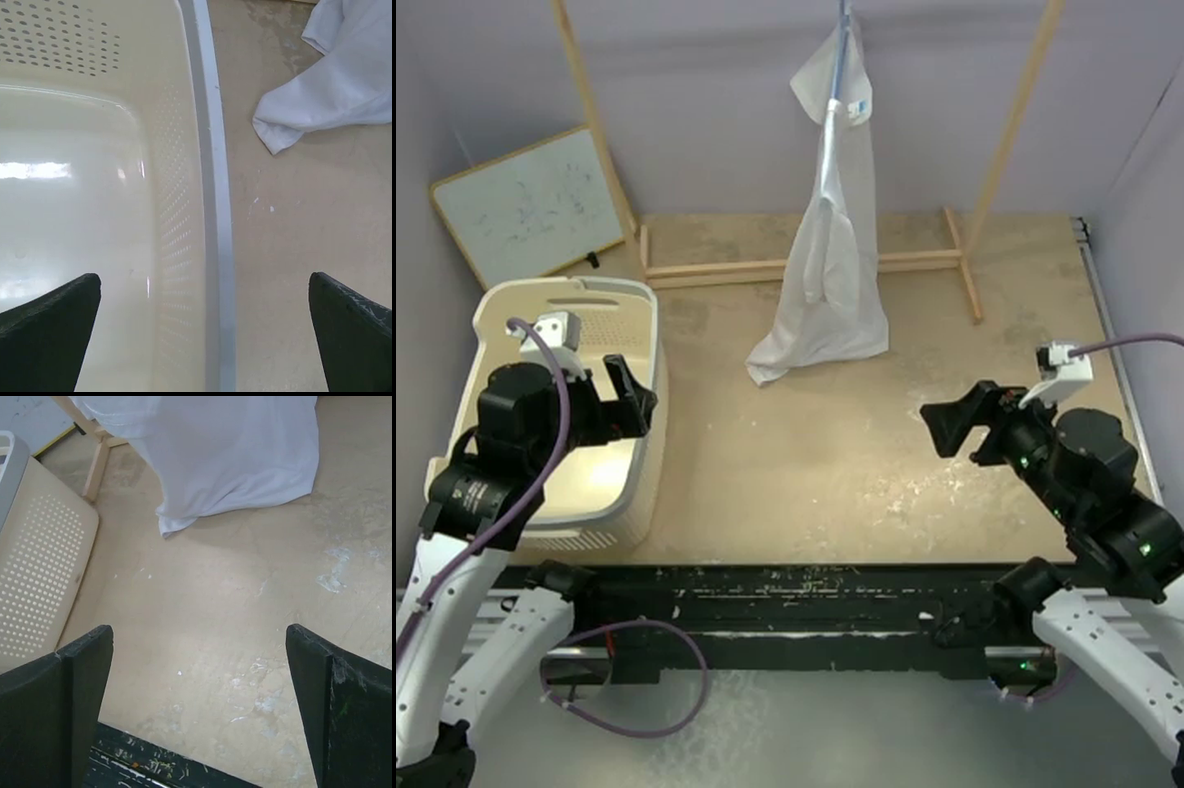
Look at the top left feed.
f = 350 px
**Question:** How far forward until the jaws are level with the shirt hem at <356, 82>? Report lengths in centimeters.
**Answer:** roughly 27.0cm

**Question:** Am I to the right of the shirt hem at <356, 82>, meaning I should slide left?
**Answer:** no

